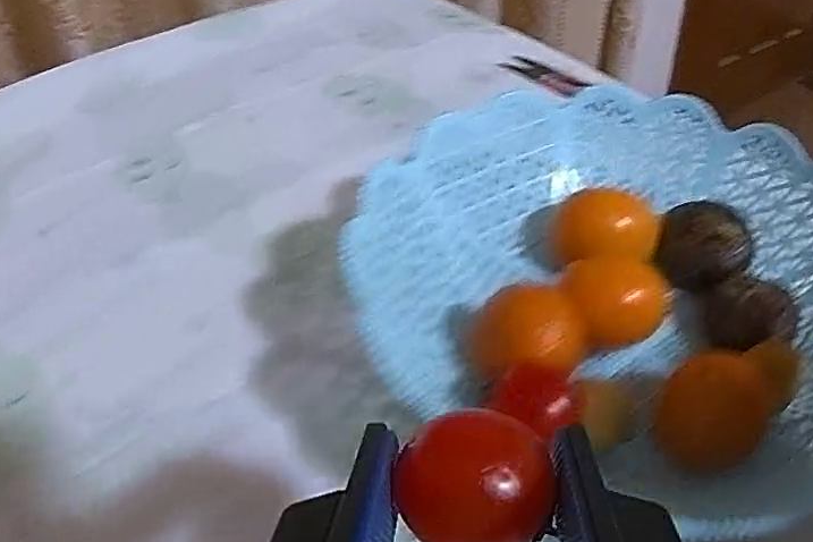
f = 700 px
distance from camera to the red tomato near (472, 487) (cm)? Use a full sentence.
The depth of the red tomato near (472, 487) is 10.6 cm.

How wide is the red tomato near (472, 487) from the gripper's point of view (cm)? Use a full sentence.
The red tomato near (472, 487) measures 2.6 cm across.

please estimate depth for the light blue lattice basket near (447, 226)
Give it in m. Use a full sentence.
Seen from the camera, the light blue lattice basket near (447, 226) lies at a depth of 0.277 m.

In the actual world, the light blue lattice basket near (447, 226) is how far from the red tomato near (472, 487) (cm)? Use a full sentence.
The light blue lattice basket near (447, 226) and the red tomato near (472, 487) sit about 17.8 cm from each other.

